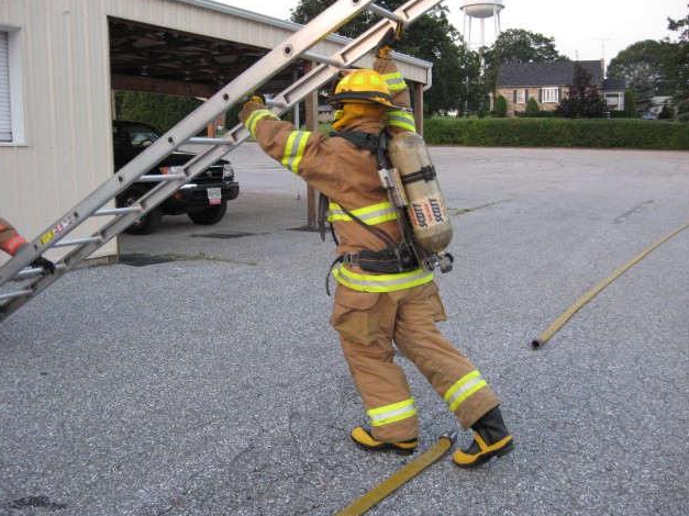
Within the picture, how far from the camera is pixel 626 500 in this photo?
333cm

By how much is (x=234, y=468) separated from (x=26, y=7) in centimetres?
639

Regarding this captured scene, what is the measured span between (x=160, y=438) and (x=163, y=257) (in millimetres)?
5858

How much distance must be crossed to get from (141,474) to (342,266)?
56.2 inches

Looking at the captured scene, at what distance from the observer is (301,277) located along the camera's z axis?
326 inches

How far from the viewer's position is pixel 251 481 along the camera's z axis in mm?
3452

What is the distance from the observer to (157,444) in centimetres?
385

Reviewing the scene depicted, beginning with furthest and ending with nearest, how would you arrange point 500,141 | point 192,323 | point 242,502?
1. point 500,141
2. point 192,323
3. point 242,502

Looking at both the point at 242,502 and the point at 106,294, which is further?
the point at 106,294

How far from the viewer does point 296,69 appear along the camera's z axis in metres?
13.0

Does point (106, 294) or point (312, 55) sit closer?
point (312, 55)

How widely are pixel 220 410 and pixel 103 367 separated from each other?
3.96 feet

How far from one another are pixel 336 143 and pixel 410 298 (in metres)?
0.86

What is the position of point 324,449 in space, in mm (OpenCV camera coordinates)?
(-104, 1004, 3811)

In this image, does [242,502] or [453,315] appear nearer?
[242,502]

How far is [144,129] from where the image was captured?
12.9 meters

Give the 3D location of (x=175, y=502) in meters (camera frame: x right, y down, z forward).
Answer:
(-0.76, 1.09, 3.25)

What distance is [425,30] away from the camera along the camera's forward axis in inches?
2028

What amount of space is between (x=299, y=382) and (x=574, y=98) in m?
53.6

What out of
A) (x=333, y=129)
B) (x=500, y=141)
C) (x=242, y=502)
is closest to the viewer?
(x=242, y=502)

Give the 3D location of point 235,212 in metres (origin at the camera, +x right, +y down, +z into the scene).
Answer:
(-2.23, -0.93, 14.94)

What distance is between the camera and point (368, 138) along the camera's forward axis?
352 centimetres

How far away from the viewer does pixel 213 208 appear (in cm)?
1299
